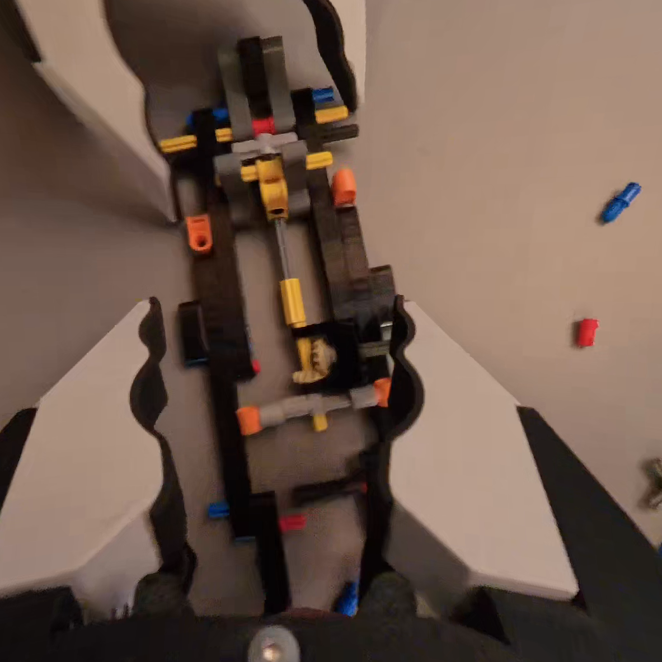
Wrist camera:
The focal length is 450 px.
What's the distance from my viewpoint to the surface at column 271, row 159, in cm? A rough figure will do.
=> Estimated at 16 cm.
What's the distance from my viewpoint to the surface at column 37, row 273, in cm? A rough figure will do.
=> Close to 16 cm.
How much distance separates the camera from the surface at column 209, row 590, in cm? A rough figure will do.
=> 16 cm.
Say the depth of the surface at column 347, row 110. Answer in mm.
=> Depth: 177 mm.
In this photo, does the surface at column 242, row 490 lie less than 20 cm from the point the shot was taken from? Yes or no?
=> yes
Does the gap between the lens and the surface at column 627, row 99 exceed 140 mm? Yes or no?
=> yes
